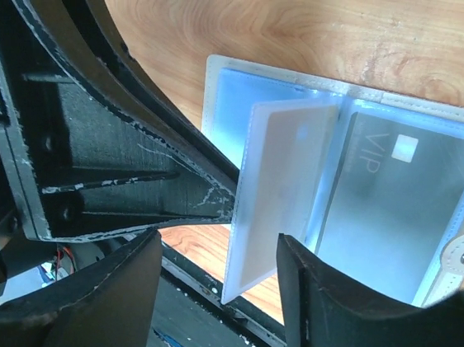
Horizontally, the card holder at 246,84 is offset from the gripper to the right.
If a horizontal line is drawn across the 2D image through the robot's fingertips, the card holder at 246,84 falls above it.
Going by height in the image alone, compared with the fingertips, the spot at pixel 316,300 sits lower.
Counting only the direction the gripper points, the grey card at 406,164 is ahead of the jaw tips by 3 cm.
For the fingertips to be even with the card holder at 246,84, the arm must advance 9 cm.
